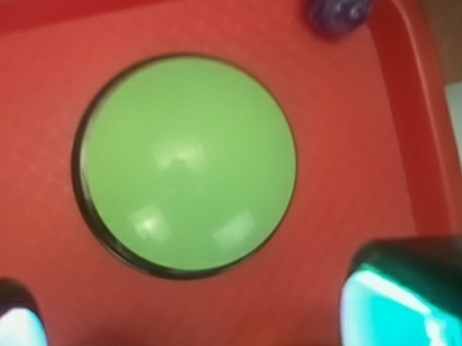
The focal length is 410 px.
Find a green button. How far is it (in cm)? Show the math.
Position in the image: (186, 164)
Opposite edges: (188, 56), (188, 276)
Span in pixels = 276 - 56 = 220 px
True span ≈ 7.3 cm
Depth = focal length × true span / span in pixels = 410 × 7.3 / 220 = 13.6 cm
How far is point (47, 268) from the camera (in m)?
0.152
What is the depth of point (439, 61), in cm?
16.2
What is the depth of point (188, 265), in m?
0.131
